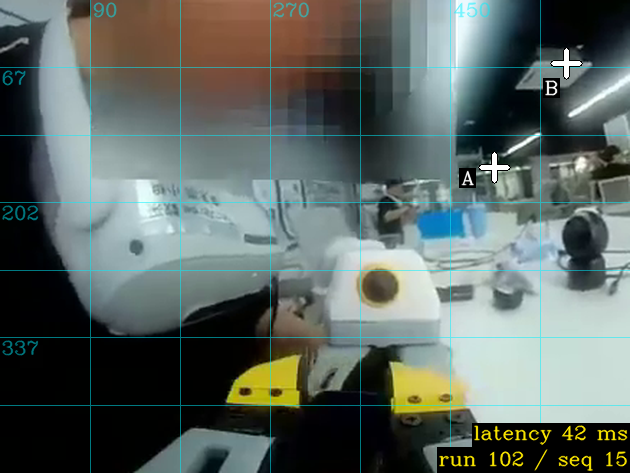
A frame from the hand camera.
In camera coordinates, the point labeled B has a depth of 242 centimeters.
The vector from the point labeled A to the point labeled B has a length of 269 centimeters.
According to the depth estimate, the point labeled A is 494 centimeters from the camera.
